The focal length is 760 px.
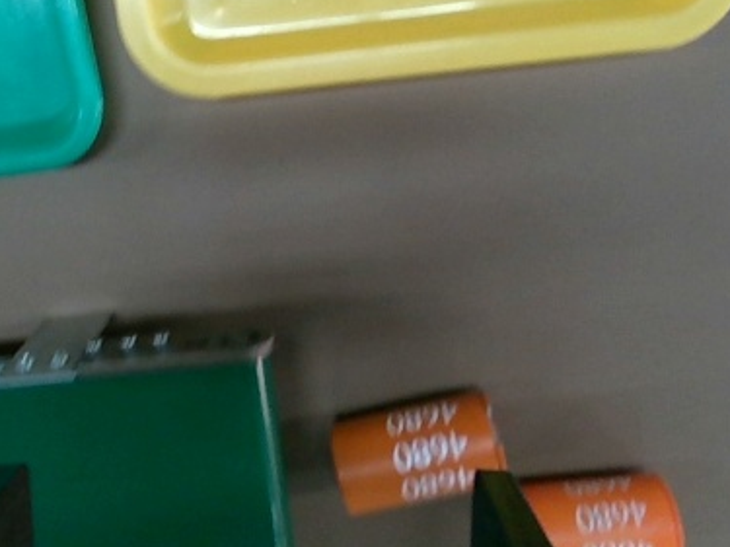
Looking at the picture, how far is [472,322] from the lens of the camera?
386mm

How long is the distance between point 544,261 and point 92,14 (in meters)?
0.243

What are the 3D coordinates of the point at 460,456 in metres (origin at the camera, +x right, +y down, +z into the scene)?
(0.044, 0.085, 0.365)

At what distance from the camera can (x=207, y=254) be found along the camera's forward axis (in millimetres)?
365

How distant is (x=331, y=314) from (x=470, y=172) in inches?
3.83

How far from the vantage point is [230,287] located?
37.1cm

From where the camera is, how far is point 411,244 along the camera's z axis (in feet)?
1.214

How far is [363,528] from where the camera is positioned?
421 millimetres

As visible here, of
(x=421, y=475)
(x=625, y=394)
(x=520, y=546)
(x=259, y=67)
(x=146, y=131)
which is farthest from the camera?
(x=625, y=394)

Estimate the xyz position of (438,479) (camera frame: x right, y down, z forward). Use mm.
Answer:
(34, 97, 368)

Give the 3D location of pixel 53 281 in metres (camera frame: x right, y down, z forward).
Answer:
(-0.155, 0.004, 0.364)

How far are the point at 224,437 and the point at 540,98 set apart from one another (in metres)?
0.208

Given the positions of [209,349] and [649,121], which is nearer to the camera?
[209,349]

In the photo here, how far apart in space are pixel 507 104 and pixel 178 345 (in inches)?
7.30

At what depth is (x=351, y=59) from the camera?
320 mm

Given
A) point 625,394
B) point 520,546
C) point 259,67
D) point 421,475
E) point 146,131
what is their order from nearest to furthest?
1. point 520,546
2. point 259,67
3. point 146,131
4. point 421,475
5. point 625,394

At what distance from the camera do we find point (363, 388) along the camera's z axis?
0.394 metres

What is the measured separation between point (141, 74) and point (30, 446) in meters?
0.171

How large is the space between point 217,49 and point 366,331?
0.512 feet

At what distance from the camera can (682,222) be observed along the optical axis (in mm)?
375

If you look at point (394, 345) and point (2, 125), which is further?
point (394, 345)

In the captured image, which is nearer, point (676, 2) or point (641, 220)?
point (676, 2)

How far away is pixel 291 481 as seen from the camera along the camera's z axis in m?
0.409
